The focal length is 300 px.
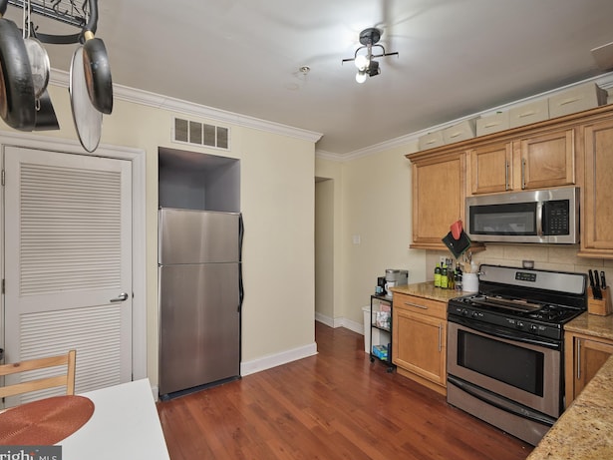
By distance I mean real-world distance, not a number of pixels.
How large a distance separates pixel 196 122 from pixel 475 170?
2693 mm

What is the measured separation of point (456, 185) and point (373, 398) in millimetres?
2157

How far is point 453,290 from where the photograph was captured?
3.06m

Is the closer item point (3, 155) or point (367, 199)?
point (3, 155)

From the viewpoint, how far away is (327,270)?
16.0 ft

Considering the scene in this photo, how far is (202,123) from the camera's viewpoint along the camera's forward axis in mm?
2978

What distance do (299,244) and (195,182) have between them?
1.73 meters

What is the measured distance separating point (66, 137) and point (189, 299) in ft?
5.39

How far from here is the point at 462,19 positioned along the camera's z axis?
5.69 feet

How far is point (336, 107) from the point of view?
2927 mm

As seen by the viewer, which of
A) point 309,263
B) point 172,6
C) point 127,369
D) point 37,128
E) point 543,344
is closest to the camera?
point 37,128

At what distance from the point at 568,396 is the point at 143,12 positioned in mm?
3479

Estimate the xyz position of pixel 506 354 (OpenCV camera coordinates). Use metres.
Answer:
(1.49, 0.93, 2.28)

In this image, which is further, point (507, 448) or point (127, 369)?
point (127, 369)

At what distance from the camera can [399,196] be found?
392 cm

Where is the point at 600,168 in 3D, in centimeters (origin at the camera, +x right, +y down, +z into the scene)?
(206, -43, 215)

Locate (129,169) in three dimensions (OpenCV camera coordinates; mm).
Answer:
(-1518, -520, 2585)

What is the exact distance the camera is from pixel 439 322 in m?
2.73

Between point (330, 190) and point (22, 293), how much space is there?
3.72 m

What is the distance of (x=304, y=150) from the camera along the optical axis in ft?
12.0

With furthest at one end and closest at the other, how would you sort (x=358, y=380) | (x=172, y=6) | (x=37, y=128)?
(x=358, y=380) → (x=172, y=6) → (x=37, y=128)

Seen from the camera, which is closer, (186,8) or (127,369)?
(186,8)

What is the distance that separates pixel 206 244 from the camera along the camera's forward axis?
292cm
